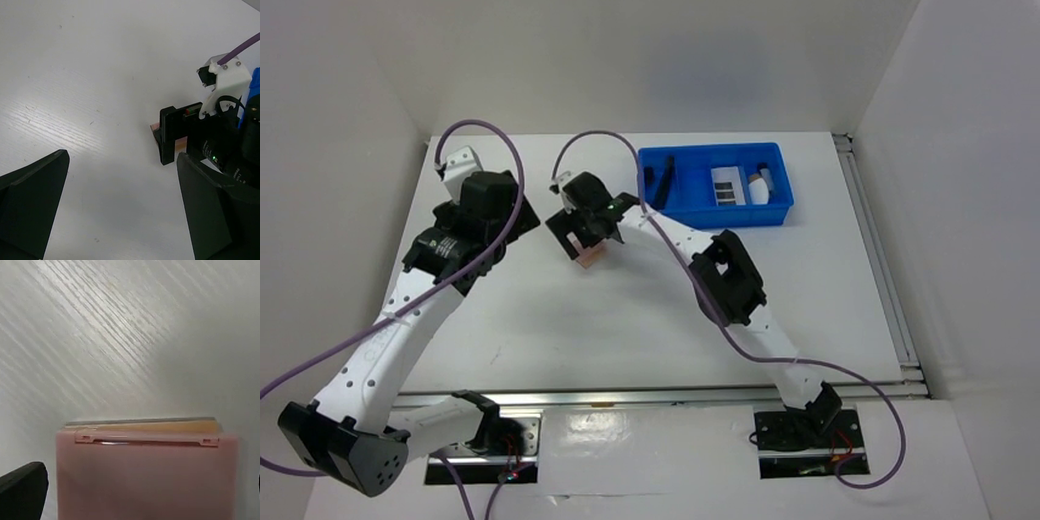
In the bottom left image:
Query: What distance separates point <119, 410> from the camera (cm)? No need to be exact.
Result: 17
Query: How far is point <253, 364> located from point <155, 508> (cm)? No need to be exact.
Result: 7
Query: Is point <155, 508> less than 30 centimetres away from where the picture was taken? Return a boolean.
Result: True
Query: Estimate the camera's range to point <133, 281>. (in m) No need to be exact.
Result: 0.16
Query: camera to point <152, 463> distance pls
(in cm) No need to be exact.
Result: 15
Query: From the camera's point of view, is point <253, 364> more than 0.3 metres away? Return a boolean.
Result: False
